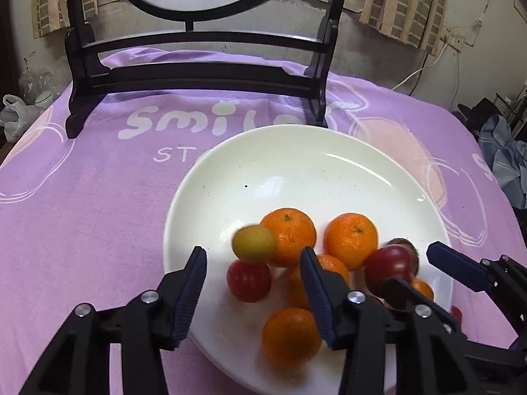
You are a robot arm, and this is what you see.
the small yellow-green fruit @ (254, 243), width
(in cm) Answer: 2.7 cm.
What is the depth value of the small yellow-green fruit @ (254, 243) in cm? Answer: 13.1 cm.
I'd like the distance from the camera to the red tomato @ (249, 281). (in cm) Answer: 14.0 cm.
ok so the white plate @ (294, 172) and the round persimmon painting @ (195, 69), which one is further away from the camera in this shot Answer: The round persimmon painting.
